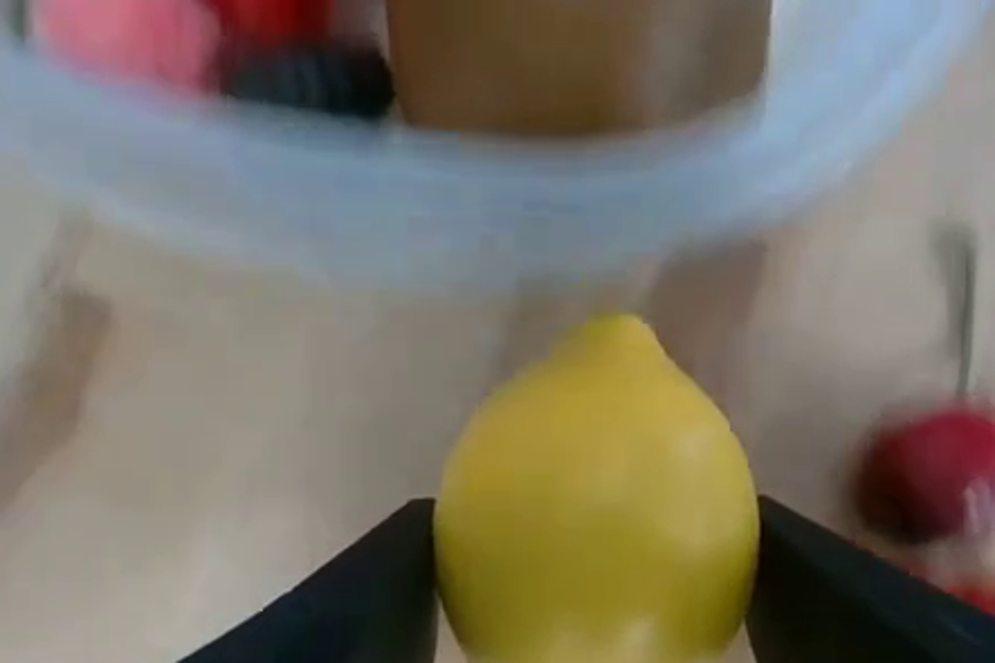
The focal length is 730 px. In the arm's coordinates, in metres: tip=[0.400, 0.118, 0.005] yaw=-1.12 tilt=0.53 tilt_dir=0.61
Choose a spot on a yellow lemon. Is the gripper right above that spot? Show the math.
Yellow lemon: at (596, 540)
Spot straight below the gripper: (598, 533)
Gap right in the image ≈ 0.000 m
Gap up in the image ≈ -0.001 m
Image right, in the arm's axes = (cos(yaw), sin(yaw)) = (cos(-1.12), sin(-1.12)) = (0.436, -0.900)
Image up, in the arm's axes = (-sin(yaw), cos(yaw)) = (0.900, 0.436)
Move = gap right * image right + gap up * image up = 0.000 * (0.436, -0.900) + (-0.001) * (0.900, 0.436) = (-0.001, 0.000) m
Goal = tip + move = (0.400, 0.118) + (-0.001, 0.000) = (0.399, 0.118) m
Length of the move = sqrt((-0.001)^2 + 0.000^2) = 0.001 m
Lined up (within 0.02 m)? 0.001 < 0.02, so yes
